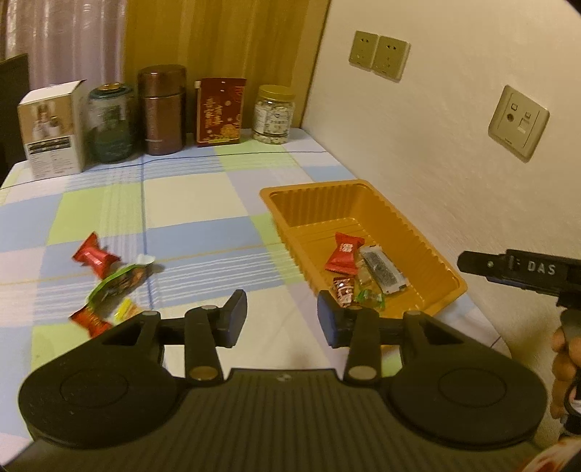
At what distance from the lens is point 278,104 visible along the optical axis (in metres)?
0.607

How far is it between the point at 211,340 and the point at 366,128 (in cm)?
59.1

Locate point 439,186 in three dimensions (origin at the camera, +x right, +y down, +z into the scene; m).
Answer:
(0.281, -0.077, 0.424)

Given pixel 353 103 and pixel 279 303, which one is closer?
pixel 279 303

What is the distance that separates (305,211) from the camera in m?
0.438

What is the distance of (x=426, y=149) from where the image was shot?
433 mm

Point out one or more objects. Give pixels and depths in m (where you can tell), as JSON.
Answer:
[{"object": "red packet", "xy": [343, 254], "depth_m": 0.381}, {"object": "yellow-lidded jar", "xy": [274, 114], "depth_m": 0.618}, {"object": "red box", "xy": [220, 111], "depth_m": 0.560}, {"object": "green packet", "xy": [118, 281], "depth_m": 0.283}, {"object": "orange plastic tray", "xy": [429, 240]}, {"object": "white bar", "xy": [383, 269], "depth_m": 0.376}]

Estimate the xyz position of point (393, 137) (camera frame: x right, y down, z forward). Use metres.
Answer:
(0.226, -0.188, 0.499)

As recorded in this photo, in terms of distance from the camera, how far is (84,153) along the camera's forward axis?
46.0 cm

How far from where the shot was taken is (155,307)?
0.294 metres

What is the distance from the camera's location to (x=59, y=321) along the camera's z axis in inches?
9.31

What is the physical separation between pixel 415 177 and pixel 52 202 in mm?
701

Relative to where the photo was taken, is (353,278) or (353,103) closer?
(353,278)

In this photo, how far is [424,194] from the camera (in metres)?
0.458

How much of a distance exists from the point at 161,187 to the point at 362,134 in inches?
17.49

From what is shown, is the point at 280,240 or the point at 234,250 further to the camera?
the point at 280,240

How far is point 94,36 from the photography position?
1.220 feet

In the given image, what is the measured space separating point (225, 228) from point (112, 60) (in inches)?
18.84
